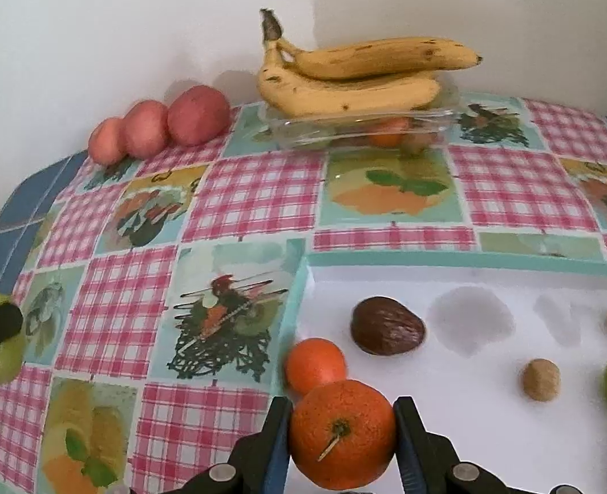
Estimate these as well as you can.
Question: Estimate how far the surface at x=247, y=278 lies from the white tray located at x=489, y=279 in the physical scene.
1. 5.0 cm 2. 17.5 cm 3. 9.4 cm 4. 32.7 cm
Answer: 2

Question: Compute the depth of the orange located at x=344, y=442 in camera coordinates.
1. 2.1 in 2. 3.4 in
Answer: 2

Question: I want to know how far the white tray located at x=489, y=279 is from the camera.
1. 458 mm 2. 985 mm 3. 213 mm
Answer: 3

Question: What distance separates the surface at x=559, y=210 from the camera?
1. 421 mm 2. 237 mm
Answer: 2

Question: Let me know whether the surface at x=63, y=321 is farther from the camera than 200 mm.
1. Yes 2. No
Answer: 1

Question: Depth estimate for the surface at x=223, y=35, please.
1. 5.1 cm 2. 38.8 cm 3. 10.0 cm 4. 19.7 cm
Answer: 2

